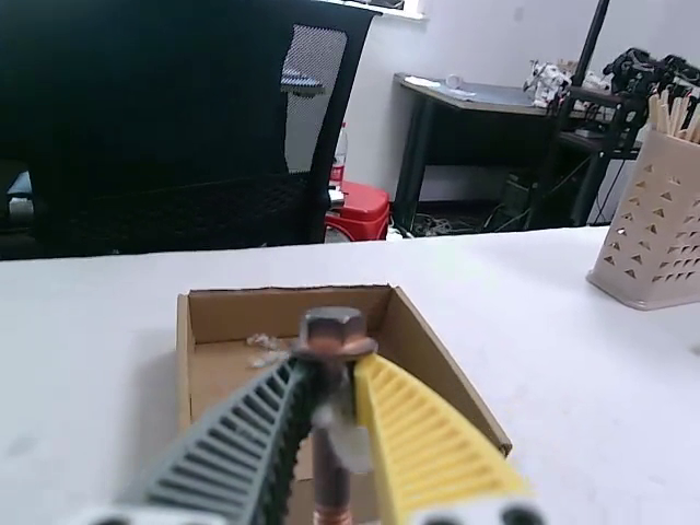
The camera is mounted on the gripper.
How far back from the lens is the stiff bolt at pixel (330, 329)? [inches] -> Estimated at 5 in.
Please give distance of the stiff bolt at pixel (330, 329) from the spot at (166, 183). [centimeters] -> Looks like 69 cm.
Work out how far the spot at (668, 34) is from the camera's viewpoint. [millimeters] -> Depth: 2400 mm.
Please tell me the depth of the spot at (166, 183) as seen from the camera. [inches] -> I'd say 29 in.
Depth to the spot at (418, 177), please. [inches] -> 88 in or so.
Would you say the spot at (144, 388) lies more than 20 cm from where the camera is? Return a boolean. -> true
